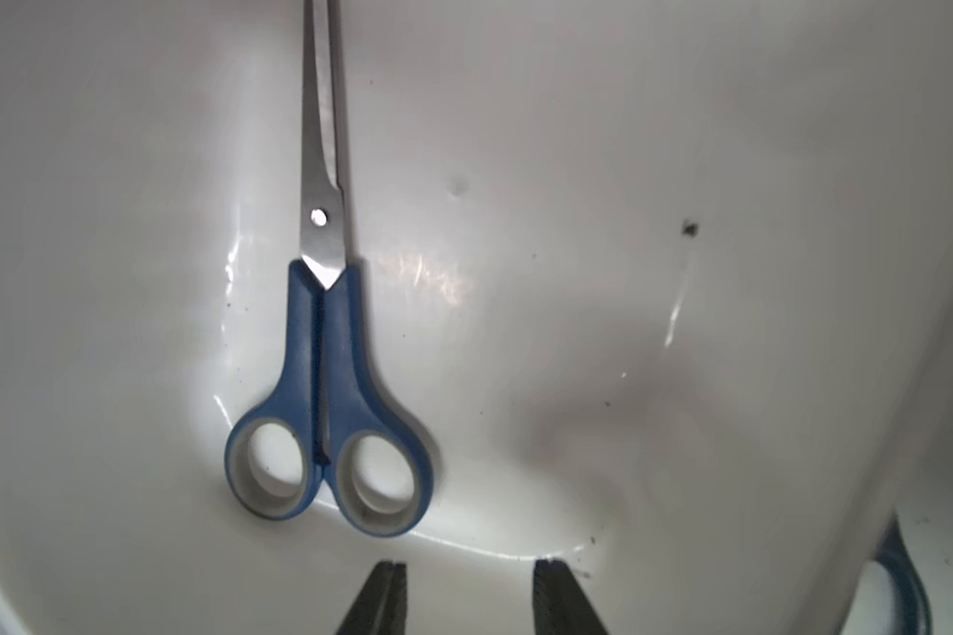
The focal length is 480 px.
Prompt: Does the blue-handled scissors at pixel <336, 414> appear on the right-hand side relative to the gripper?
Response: No.

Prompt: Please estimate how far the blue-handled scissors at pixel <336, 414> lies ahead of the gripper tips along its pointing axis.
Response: 6.3 centimeters.

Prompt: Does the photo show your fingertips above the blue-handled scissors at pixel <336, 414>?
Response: No.

